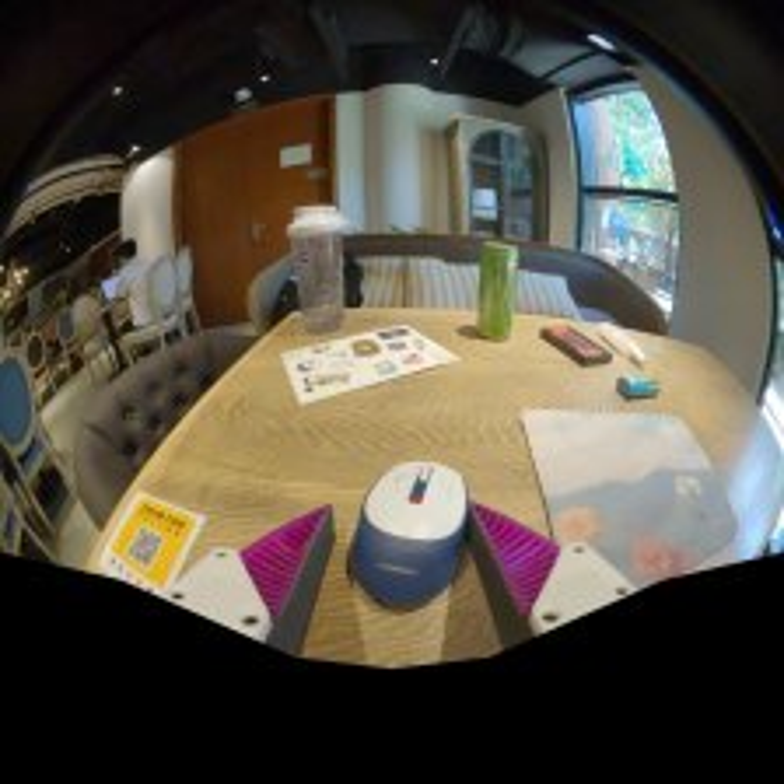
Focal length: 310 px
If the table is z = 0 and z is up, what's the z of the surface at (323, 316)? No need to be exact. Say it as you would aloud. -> Thirty-one millimetres
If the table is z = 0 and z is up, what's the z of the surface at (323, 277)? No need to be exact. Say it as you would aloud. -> Ninety-nine millimetres
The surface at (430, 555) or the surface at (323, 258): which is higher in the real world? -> The surface at (323, 258)
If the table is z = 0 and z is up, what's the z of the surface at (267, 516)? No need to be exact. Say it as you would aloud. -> Zero millimetres
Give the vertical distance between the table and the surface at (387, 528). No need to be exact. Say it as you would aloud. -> Forty-three millimetres
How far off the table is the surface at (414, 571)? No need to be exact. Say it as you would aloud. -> Thirty-two millimetres
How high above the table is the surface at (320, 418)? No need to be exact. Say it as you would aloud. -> Zero millimetres
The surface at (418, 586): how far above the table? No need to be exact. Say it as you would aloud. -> Twenty-three millimetres
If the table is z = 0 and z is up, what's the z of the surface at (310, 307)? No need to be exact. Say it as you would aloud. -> Forty-nine millimetres
